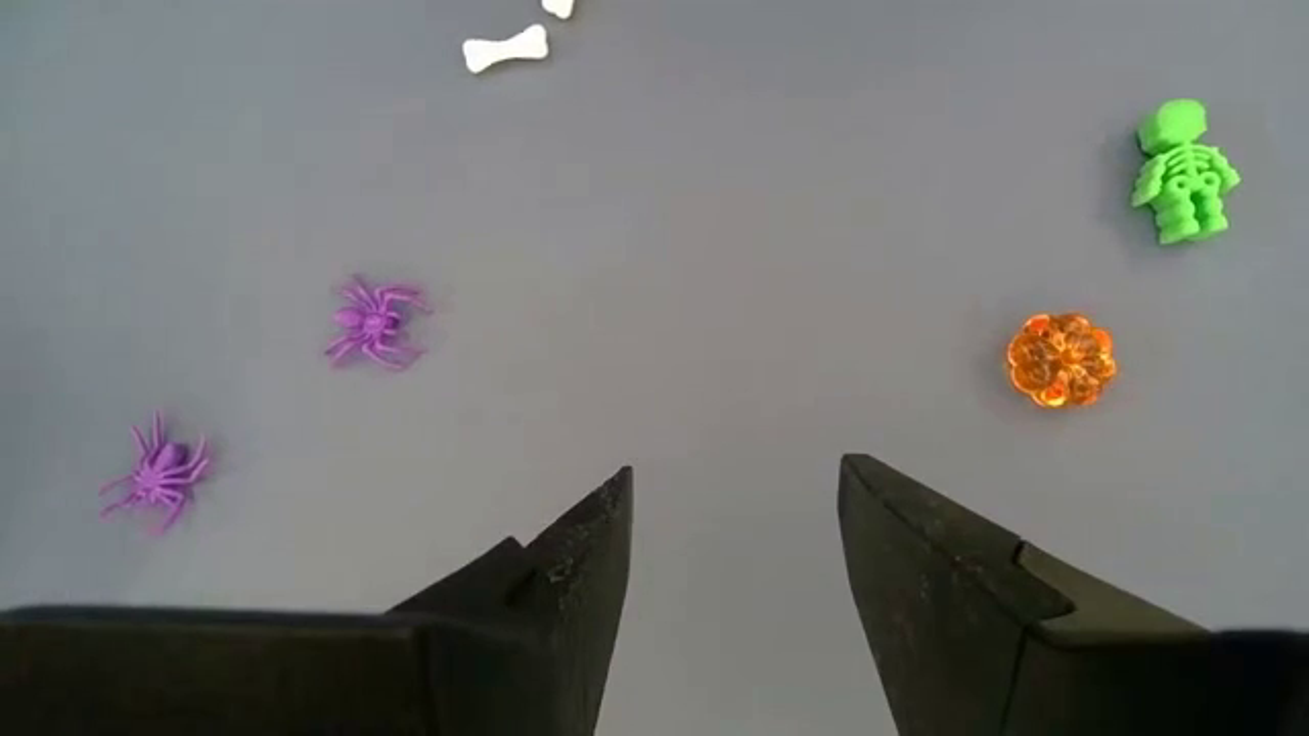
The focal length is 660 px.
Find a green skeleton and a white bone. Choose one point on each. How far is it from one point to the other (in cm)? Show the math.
Green skeleton: pixel (1189, 176), depth ≈ 16.0 cm
White bone: pixel (524, 48), depth ≈ 19.4 cm
Gap in the image plane ≈ 17.6 cm
Depth gap = 19.4 − 16.0 = 3.4 cm
Distance = √(gap in the image plane² + depth gap²) = √(17.6² + 3.4²) = 17.9 cm
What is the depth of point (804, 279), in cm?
17.7
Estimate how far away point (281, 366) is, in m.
0.190
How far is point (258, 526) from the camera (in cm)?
18.3
